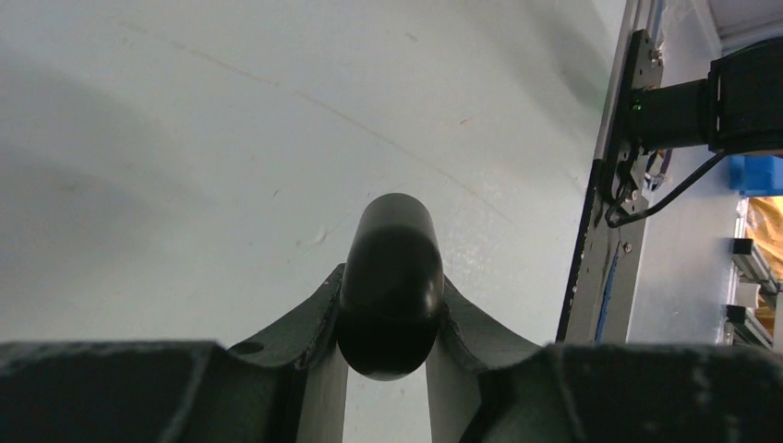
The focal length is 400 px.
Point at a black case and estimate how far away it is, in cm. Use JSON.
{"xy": [388, 235], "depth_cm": 9.8}
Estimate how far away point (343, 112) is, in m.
0.209
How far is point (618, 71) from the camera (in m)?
0.408
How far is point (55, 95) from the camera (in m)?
0.137
